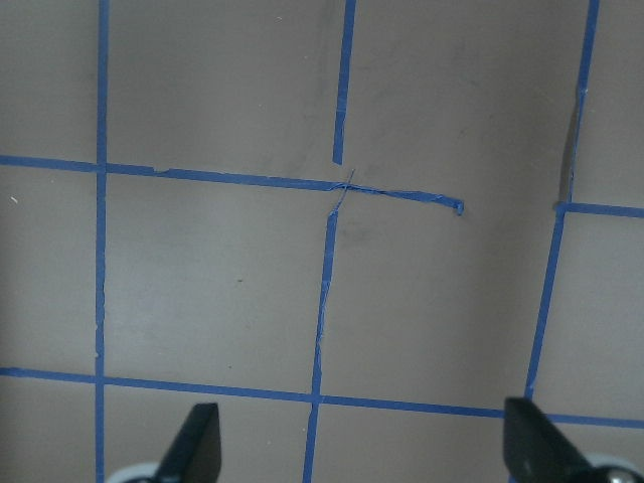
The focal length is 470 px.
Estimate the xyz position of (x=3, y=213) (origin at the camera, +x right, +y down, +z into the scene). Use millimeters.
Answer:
(-341, -31, 495)

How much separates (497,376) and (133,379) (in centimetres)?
40.7

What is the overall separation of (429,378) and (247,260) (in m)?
0.240

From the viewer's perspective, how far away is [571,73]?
464mm

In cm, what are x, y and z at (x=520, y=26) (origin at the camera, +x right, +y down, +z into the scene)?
(19.4, -21.3, 45.7)

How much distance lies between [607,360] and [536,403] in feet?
0.293

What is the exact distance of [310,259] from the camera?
499 millimetres

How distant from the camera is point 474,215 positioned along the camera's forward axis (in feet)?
1.603

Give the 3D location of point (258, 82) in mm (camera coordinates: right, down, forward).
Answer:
(-66, -162, 470)

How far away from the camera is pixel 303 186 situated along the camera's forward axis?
0.486 metres

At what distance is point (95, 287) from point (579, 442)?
1.866 ft

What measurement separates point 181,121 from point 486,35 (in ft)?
1.037

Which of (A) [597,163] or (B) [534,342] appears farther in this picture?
(B) [534,342]

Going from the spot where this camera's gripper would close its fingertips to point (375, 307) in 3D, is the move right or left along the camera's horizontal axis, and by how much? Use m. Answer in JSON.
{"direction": "right", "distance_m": 0.045}

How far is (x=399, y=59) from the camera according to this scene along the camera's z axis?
1.523ft

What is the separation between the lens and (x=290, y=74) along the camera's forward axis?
1.536 ft

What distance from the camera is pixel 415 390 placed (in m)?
0.522

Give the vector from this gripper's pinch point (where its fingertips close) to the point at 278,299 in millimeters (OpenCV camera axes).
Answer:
(-61, 3, 346)

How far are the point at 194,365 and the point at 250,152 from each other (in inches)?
9.58

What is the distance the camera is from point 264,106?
47.4cm

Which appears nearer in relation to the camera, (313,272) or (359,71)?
(359,71)

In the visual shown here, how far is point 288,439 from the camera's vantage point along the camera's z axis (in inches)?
21.02

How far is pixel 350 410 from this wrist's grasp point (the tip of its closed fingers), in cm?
38.9

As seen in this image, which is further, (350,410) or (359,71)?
(350,410)

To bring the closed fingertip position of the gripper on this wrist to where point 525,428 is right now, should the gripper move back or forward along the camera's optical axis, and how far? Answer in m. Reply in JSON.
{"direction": "back", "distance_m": 0.031}
